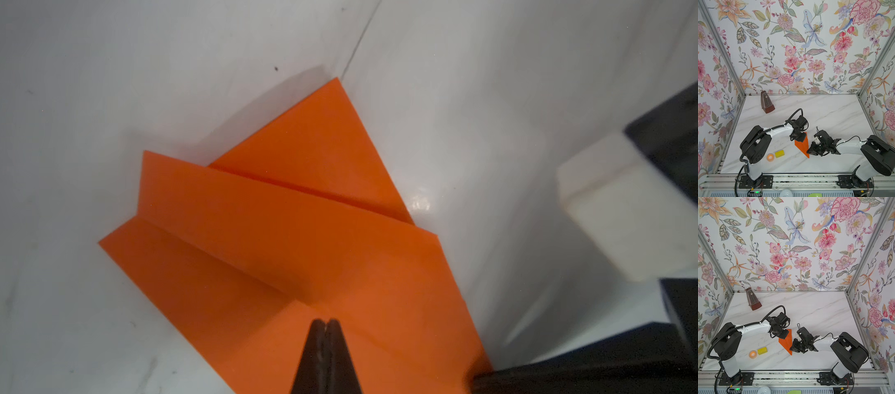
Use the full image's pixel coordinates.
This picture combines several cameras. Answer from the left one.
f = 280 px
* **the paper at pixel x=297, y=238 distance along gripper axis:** 24 mm
